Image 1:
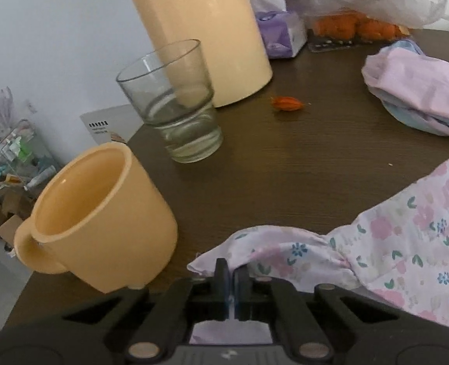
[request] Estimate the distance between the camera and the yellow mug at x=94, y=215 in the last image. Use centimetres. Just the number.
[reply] 16.5
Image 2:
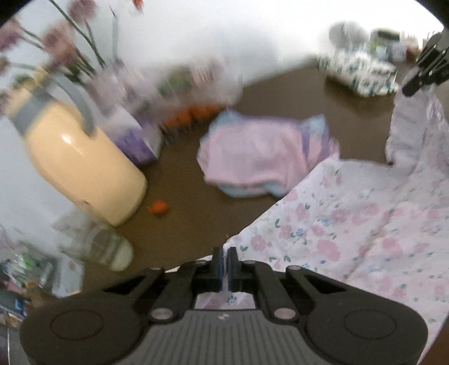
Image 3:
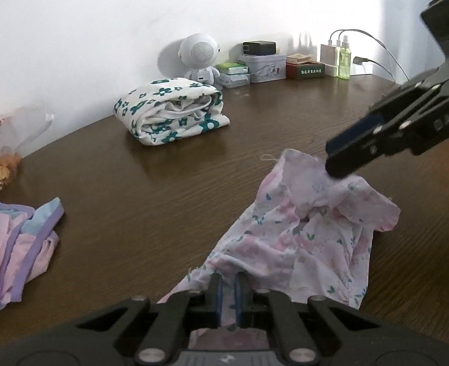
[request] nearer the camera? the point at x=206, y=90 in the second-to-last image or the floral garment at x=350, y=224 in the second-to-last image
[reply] floral garment at x=350, y=224 in the second-to-last image
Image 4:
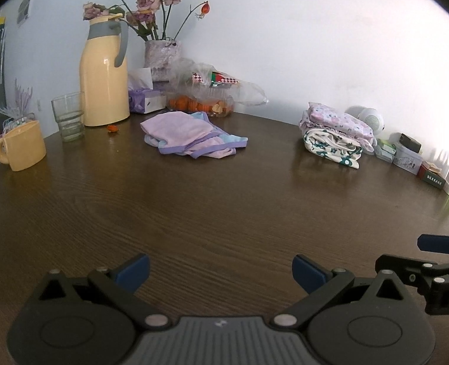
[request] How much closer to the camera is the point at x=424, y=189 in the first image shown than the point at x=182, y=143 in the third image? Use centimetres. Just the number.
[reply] 19.0
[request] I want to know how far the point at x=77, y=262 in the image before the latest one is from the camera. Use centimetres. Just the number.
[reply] 19.6
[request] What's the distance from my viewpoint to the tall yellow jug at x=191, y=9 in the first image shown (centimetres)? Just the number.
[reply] 28.4
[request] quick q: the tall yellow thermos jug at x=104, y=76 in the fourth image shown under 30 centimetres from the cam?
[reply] no
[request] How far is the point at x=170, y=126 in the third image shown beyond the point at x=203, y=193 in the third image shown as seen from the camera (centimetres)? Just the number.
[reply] 8.7
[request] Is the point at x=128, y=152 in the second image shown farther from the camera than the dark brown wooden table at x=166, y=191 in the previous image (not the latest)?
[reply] yes
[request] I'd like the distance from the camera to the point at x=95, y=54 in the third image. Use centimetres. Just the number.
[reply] 44.0
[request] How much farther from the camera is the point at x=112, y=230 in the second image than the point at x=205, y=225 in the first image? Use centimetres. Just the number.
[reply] 5.6
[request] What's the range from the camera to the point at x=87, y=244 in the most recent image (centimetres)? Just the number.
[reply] 19.1
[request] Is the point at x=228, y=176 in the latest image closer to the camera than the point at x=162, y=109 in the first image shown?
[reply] no
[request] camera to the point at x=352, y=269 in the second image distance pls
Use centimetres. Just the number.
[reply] 17.8
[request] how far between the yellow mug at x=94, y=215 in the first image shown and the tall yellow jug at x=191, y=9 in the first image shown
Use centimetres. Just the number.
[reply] 25.0
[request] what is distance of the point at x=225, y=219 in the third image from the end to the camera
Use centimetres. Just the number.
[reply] 28.7
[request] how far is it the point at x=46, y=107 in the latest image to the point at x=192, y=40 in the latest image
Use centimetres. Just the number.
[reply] 129.1
